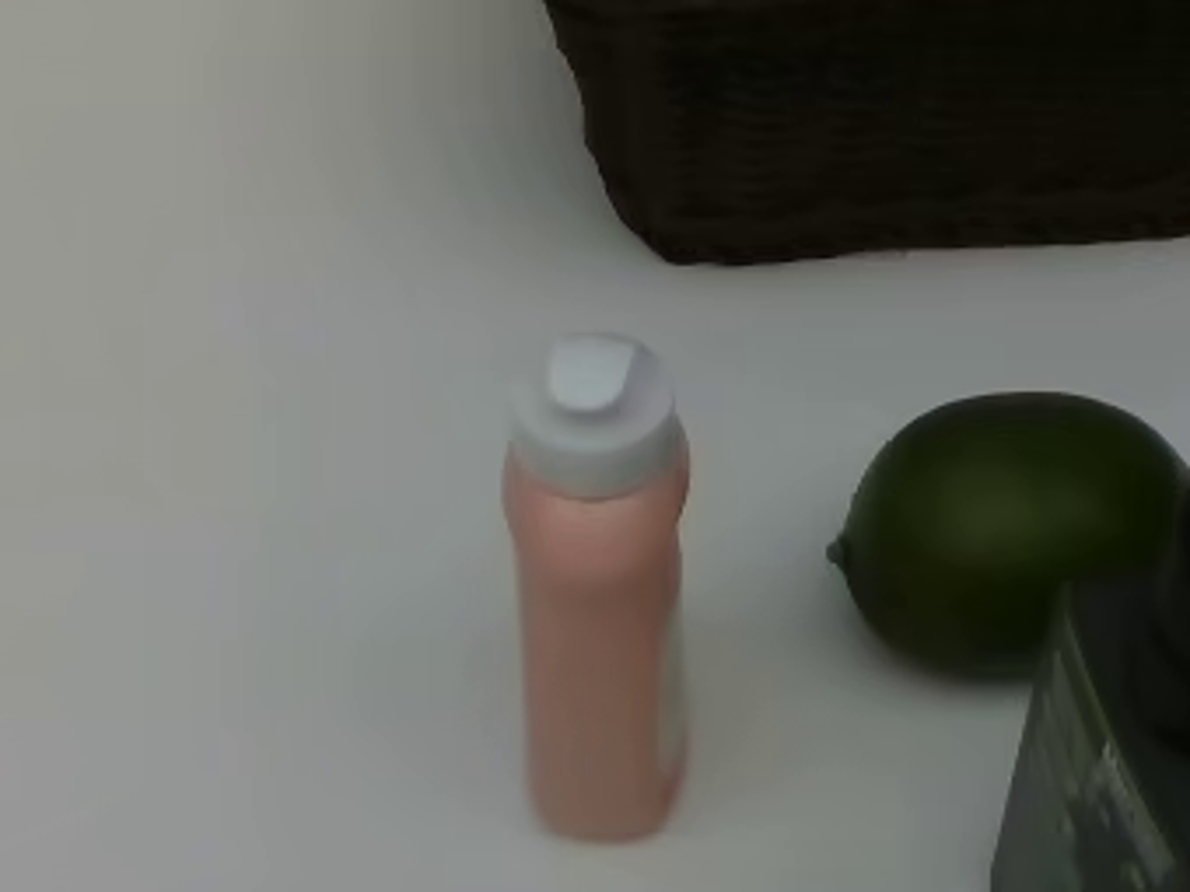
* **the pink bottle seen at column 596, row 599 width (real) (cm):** 2.9
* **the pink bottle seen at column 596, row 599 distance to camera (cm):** 37.3
